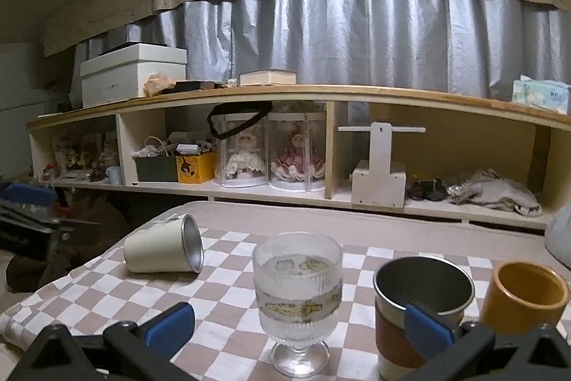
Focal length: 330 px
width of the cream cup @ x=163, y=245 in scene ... 0.07 m.
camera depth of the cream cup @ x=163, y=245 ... 0.41 m.
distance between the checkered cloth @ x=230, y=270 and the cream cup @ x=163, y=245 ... 0.10 m.
